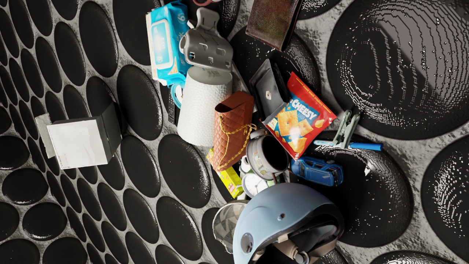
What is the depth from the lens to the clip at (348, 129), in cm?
64.3
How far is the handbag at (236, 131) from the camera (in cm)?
79.6
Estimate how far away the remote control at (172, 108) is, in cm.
102.4
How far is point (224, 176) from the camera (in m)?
0.914
